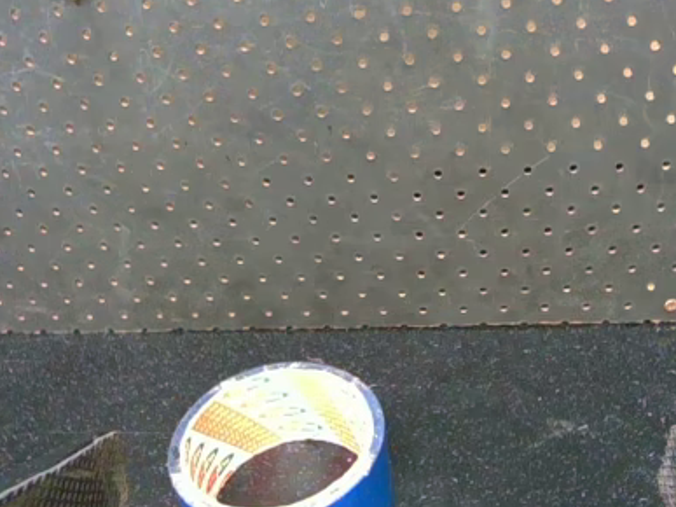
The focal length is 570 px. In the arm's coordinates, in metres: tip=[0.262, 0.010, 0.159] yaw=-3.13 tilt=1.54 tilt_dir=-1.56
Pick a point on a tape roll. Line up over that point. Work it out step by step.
Tape roll: pixel (280, 465)
Where the gripper would land: below the picture
Offset right in the picture: about -0.072 m
Offset up in the picture: about 0.126 m
Picture right, in the arm's axes = (cos(yaw), sin(yaw)) = (cos(-3.13), sin(-3.13)) = (-1.000, -0.012)
Picture up, in the arm's axes = (-sin(yaw), cos(yaw)) = (0.012, -1.000)
Move = offset right * picture right + offset up * picture up = -0.072 * (-1.000, -0.012) + 0.126 * (0.012, -1.000) = (0.074, -0.125) m
Target = tip + move = (0.262, 0.010) + (0.074, -0.125) = (0.336, -0.115) m
Distance to move = sqrt(0.074^2 + (-0.125)^2) = 0.145 m
Lined up before moving (within 0.02 m)? 0.145 >= 0.02, so no
